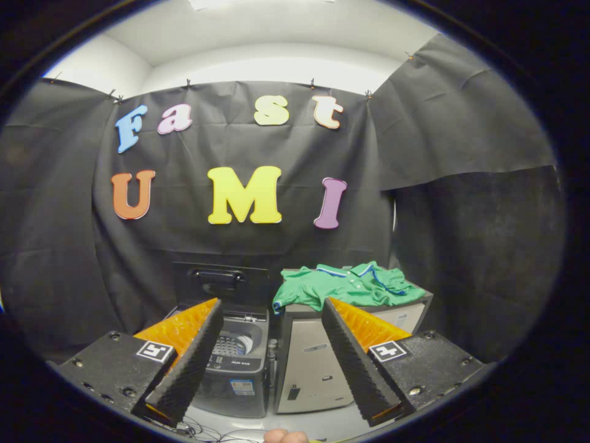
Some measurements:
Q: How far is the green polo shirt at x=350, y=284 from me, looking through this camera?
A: 47.2 centimetres
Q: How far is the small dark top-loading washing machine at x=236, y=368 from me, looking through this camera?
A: 36.8 centimetres
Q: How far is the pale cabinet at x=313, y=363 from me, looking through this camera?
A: 38.5 centimetres
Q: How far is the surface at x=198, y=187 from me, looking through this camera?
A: 90.8 centimetres
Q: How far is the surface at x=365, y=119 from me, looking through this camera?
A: 106.1 centimetres
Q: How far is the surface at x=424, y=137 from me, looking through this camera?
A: 63.0 centimetres
